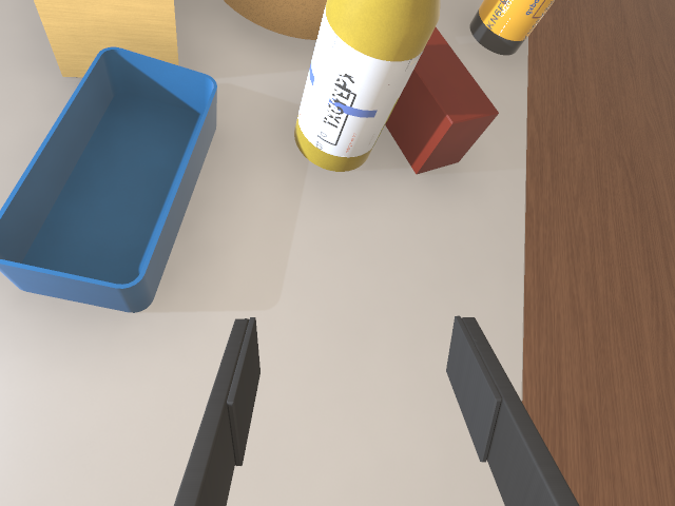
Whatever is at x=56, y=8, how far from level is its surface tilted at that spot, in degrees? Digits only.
90
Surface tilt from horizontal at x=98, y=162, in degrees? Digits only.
0
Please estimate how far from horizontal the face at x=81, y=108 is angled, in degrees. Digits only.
90
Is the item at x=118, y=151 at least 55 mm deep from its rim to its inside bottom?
no
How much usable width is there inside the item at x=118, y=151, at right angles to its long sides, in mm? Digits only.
59
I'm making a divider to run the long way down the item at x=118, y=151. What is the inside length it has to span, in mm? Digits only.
129
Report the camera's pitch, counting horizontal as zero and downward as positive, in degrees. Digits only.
60
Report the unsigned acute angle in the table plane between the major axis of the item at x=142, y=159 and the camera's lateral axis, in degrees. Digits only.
82
